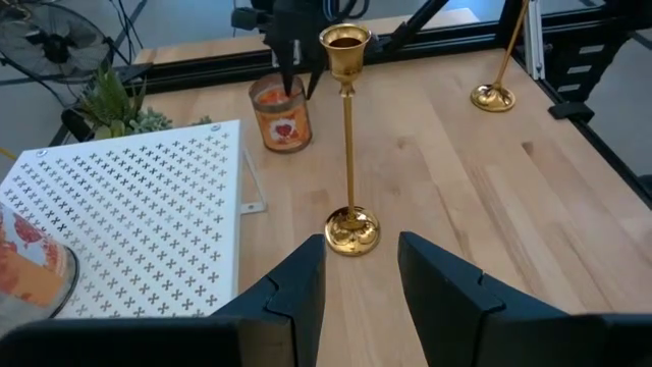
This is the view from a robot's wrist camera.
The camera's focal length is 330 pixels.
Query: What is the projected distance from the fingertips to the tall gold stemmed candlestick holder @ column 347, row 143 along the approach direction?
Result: Around 176 mm
